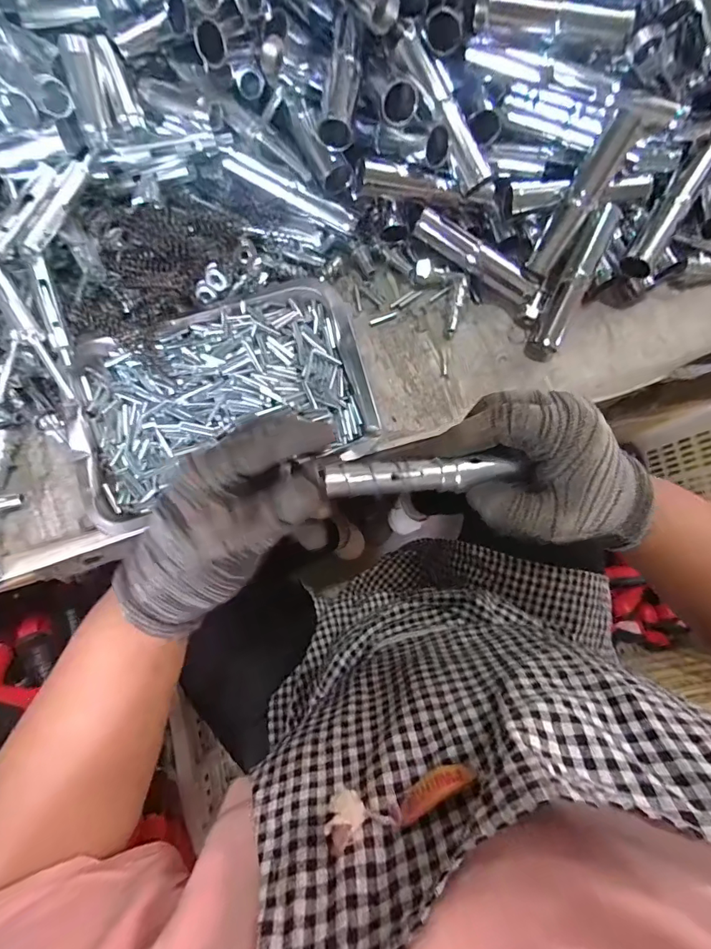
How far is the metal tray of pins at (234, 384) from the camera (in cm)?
40.3
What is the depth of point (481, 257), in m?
0.405
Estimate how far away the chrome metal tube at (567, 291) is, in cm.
39.9
